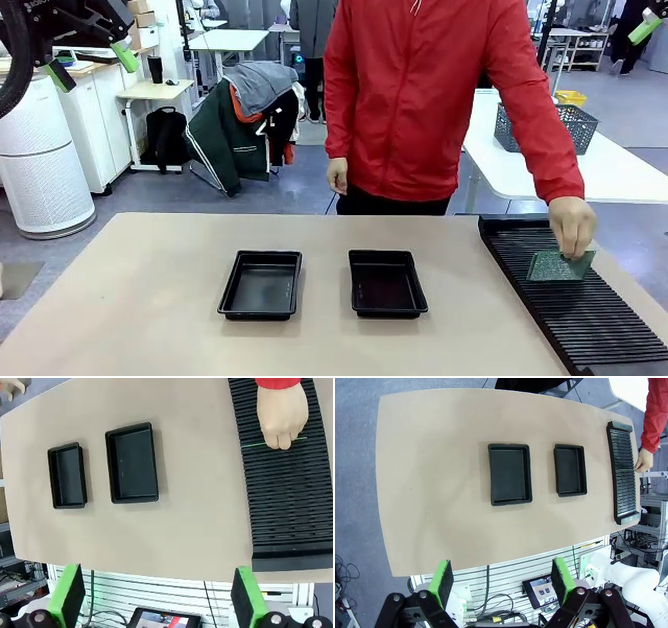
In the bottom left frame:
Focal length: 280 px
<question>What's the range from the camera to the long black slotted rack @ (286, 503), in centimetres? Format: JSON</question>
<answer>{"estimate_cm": 52.8}</answer>
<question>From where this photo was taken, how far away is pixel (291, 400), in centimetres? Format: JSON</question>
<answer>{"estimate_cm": 39.8}</answer>
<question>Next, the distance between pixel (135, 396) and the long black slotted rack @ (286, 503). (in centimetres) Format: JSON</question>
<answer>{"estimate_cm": 44.9}</answer>
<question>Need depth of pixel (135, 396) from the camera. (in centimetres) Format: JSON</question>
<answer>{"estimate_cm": 67.5}</answer>
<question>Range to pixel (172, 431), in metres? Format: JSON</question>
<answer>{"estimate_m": 0.644}</answer>
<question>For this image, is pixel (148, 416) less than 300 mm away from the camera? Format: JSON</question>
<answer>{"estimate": false}</answer>
